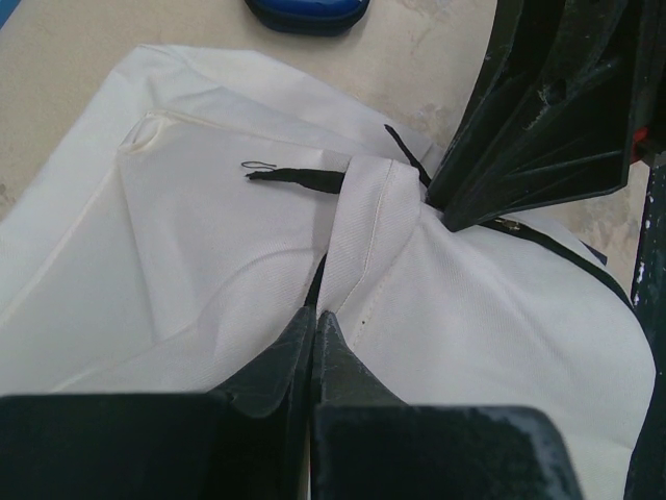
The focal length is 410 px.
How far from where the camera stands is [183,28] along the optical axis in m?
0.316

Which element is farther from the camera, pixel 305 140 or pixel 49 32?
pixel 49 32

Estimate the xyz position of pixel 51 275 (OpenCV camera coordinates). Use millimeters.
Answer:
(-176, 14, 245)

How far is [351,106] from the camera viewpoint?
10.52 inches

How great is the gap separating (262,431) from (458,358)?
172 millimetres

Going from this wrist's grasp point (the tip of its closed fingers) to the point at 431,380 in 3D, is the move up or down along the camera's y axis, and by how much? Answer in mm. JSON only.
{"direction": "down", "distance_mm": 37}

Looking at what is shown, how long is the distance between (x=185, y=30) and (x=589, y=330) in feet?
1.138

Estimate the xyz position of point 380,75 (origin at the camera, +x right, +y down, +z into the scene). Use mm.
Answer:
(34, -147, 335)

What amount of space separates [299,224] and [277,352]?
10.8 centimetres

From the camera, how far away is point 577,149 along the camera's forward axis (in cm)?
17.5

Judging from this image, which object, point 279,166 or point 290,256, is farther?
point 279,166

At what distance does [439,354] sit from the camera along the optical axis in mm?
199

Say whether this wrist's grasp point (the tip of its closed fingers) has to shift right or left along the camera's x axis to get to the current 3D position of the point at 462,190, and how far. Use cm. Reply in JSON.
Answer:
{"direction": "right", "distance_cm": 6.8}

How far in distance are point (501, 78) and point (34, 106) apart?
308mm

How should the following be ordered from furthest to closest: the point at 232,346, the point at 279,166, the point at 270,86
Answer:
the point at 270,86
the point at 279,166
the point at 232,346

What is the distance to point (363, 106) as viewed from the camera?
270mm

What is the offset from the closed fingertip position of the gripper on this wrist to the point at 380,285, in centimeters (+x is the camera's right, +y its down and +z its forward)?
(2.7, -0.9, 4.2)

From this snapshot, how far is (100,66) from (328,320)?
0.956ft

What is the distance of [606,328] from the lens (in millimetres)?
206

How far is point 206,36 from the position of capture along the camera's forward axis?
1.042ft

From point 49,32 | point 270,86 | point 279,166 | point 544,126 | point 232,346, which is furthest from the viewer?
point 49,32

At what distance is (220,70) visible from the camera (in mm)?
271

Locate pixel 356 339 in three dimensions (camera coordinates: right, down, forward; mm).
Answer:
(8, 39, 186)

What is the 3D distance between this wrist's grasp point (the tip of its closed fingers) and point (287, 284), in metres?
0.046

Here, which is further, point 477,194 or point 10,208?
point 10,208

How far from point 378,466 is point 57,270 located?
278mm

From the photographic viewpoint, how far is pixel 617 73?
5.66 inches
